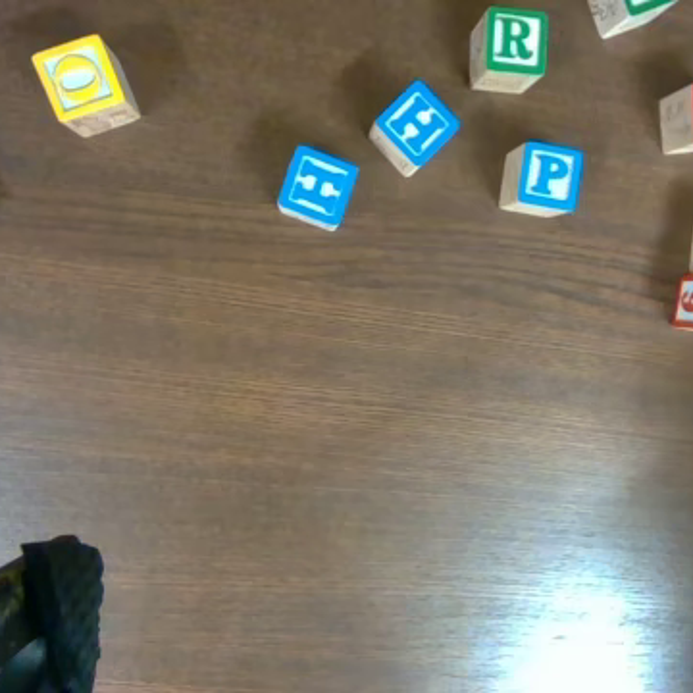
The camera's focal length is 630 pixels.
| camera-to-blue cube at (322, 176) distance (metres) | 0.291 |
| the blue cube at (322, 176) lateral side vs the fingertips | left |
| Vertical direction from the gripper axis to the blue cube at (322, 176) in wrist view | up |
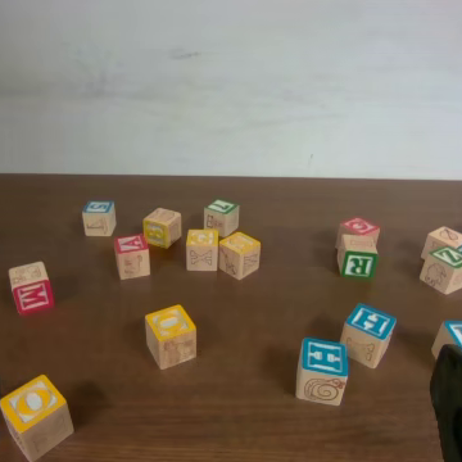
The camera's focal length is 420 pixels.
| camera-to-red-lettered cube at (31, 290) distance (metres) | 0.354 |
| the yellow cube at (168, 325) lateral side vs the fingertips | left |
